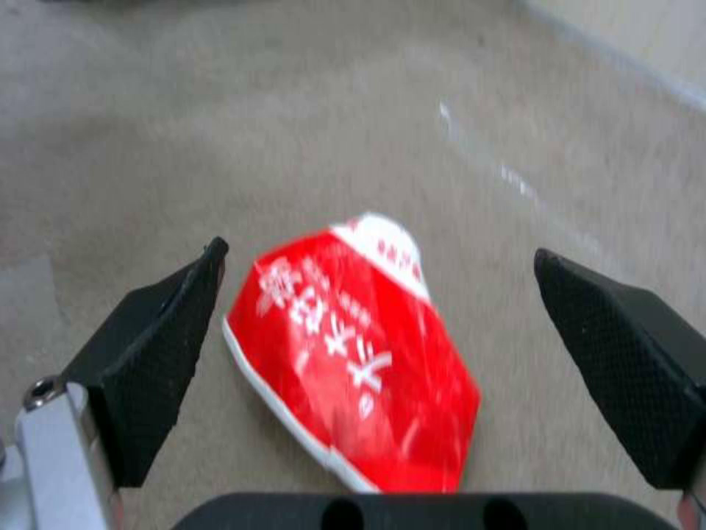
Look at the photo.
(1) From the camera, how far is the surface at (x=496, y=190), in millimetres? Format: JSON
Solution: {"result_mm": 322}
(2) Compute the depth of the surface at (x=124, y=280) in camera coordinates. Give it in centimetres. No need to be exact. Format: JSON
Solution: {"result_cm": 24}
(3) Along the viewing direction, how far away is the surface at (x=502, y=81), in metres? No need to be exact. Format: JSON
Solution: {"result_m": 0.45}
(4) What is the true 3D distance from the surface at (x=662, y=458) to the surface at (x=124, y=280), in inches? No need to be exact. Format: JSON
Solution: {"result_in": 11}
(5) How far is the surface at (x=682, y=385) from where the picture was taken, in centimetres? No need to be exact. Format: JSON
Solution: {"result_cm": 7}
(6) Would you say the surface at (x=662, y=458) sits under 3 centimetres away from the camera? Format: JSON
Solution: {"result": false}
